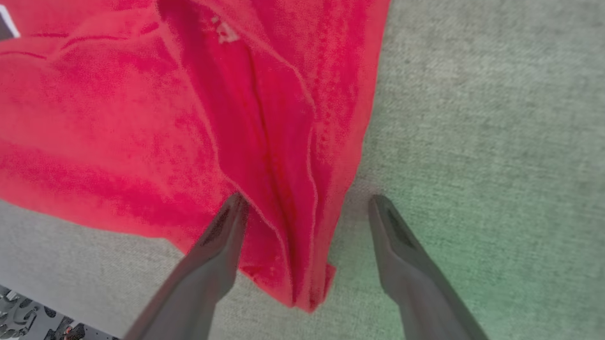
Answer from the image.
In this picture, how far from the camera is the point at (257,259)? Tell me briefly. About 10.9 centimetres.
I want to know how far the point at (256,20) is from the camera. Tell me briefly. Somewhere near 8.4 centimetres.
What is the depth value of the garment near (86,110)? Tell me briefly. Around 11.5 centimetres.
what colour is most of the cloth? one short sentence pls The cloth is mostly a bright pinkish red.
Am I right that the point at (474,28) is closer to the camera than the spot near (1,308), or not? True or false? True.
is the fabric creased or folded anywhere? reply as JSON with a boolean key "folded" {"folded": true}
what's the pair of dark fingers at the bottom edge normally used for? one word Gripping
